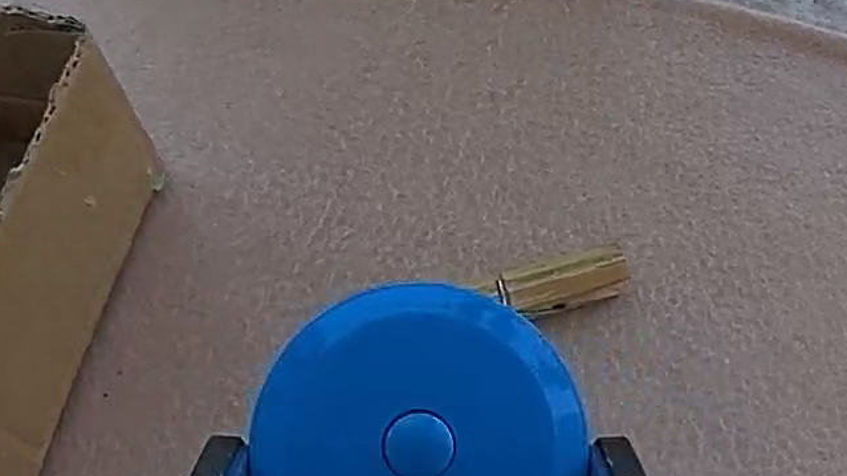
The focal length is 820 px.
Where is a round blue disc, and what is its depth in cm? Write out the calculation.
Location: (414, 434)
Opposite edges: (249, 448), (587, 448)
Size in the image = 587 - 249 = 338 px
True size ~ 4.7 cm
Depth = focal length * true size / size in the image = 820 * 4.7 / 338 = 11.4 cm
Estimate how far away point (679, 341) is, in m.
0.214
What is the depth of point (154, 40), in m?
0.281
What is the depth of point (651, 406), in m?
0.206
